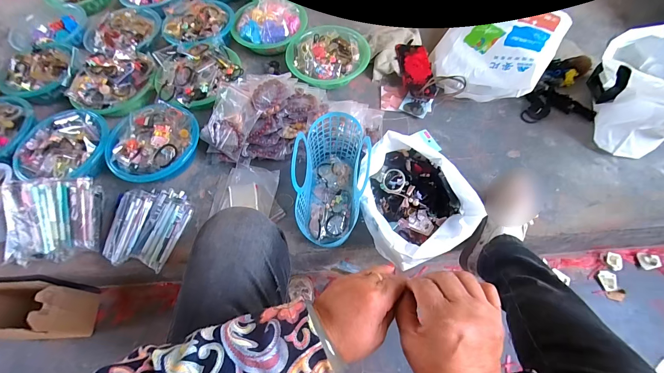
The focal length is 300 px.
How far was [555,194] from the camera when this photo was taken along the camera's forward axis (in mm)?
717

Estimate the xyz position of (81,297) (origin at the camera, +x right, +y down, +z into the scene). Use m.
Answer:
(-0.657, 0.291, 0.790)

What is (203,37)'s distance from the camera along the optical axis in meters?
0.90

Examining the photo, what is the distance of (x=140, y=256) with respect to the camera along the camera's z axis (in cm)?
65.7

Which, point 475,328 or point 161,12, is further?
point 161,12

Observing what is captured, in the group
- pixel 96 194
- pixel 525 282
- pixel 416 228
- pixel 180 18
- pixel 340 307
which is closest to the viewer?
pixel 340 307

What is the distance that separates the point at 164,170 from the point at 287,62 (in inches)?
17.38

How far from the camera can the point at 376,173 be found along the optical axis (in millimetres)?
665

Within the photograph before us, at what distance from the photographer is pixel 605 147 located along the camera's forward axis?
0.76 m

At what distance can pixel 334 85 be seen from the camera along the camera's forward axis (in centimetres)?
87.3

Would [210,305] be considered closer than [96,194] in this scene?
Yes

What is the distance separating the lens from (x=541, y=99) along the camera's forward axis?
2.763 feet

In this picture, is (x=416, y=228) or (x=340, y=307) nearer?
(x=340, y=307)

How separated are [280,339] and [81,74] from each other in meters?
0.94

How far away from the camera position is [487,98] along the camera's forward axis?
79.7 centimetres

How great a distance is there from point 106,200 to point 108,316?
0.34 m

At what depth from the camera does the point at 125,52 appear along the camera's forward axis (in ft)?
2.78

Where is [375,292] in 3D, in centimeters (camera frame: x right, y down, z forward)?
(4.1, 10.0, 28.3)

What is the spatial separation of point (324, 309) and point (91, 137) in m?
0.80

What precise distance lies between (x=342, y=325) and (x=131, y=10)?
1.22 m

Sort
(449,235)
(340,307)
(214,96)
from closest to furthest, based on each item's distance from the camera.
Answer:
(340,307), (449,235), (214,96)

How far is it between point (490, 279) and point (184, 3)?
1.18 meters

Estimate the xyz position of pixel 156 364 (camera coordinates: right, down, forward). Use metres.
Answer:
(-0.146, 0.148, 0.251)
